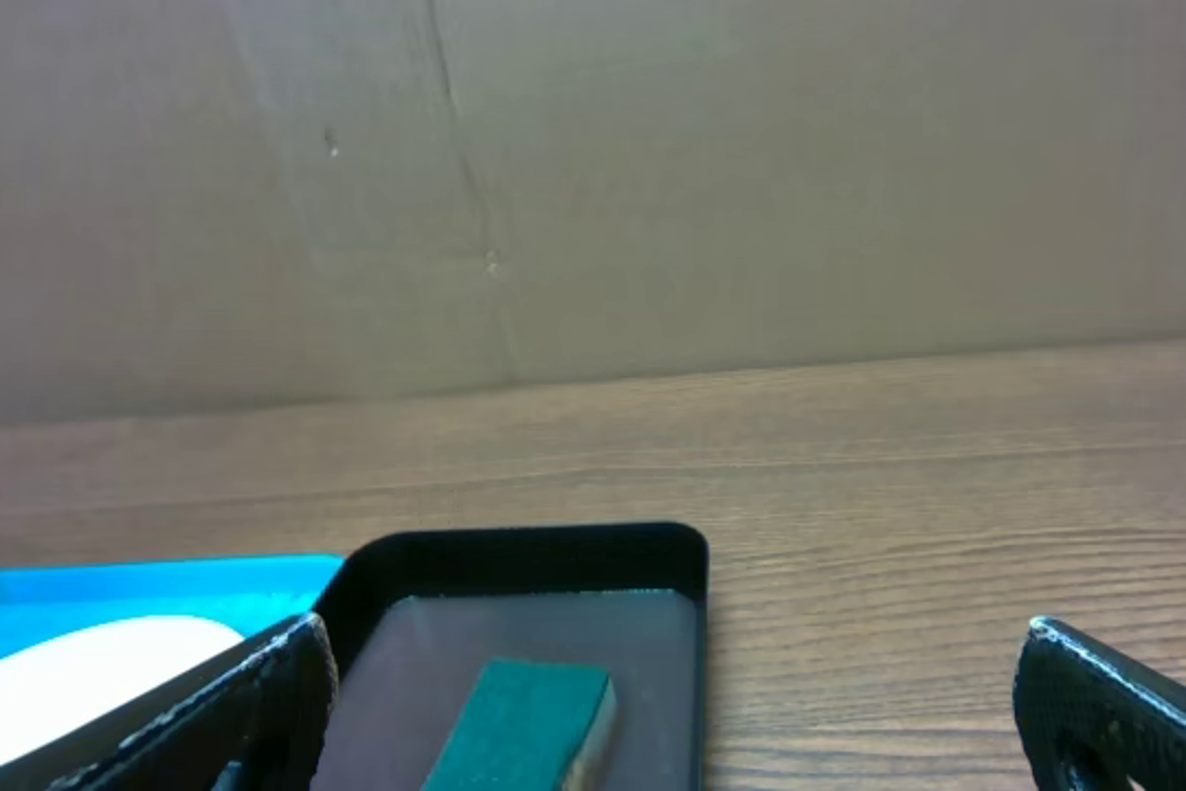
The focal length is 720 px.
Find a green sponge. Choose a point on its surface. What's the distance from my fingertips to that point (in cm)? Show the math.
Where the fingertips would meet: pixel (668, 654), depth ~ 9.5 cm
Green sponge: pixel (528, 739), depth ~ 26.7 cm
Forward = object depth - fingertip depth = 26.7 - 9.5 = 17.2 cm
Right of the fingertips ~ -5.3 cm
Down from the fingertips ~ 9.6 cm
Total distance = sqrt(forward**2 + right**2 + down**2) = sqrt(17.2**2 + (-5.3)**2 + 9.6**2) = 20.4 cm
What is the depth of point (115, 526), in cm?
50.1
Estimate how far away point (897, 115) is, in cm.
53.7
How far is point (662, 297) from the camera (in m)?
0.61
